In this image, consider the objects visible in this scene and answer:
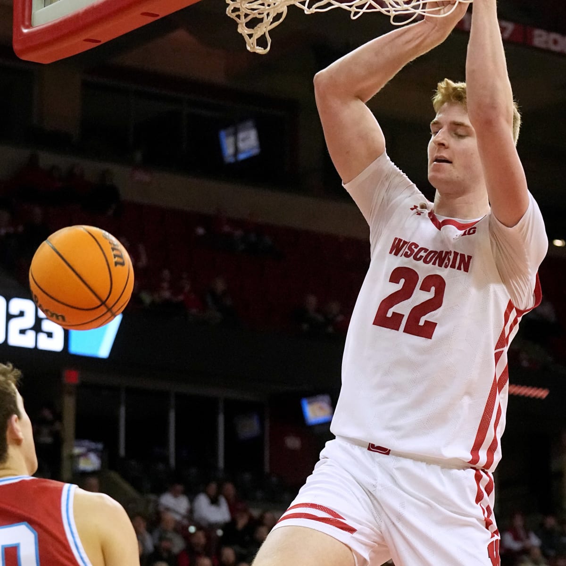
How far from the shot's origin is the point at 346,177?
12.6 ft

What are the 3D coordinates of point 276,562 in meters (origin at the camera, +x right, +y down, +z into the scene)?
(-0.02, 0.80, 3.04)

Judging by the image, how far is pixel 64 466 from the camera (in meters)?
14.8

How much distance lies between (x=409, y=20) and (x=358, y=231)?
1675cm

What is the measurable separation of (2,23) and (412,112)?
7.61 m

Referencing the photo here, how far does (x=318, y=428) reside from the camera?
721 inches

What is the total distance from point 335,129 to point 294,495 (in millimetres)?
12941

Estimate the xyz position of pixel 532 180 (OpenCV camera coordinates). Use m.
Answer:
(5.11, -2.10, 21.80)

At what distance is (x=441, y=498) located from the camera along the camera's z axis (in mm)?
3309

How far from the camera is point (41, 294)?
5.76m

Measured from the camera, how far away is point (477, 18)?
3.31 m

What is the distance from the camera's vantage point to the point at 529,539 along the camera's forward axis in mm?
16781

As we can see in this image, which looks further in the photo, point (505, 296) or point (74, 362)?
point (74, 362)

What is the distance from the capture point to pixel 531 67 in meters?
16.6

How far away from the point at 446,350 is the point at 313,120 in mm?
17643

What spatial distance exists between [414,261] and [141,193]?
599 inches

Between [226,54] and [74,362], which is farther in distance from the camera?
[226,54]

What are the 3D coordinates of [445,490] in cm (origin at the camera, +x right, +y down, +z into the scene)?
(51, 65, 332)

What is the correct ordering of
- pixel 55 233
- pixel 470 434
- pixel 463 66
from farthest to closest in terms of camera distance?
pixel 463 66 > pixel 55 233 > pixel 470 434

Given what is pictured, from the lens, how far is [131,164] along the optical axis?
18172mm

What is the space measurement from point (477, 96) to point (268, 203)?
1641 cm

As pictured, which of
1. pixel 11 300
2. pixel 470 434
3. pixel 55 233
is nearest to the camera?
pixel 470 434

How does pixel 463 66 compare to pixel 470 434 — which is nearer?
pixel 470 434
